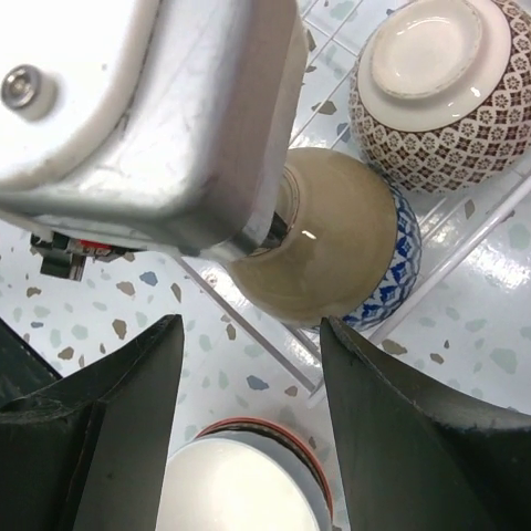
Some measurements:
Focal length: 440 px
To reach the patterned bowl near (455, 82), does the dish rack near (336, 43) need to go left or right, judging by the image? right
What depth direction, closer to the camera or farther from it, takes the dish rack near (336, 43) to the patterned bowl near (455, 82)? closer
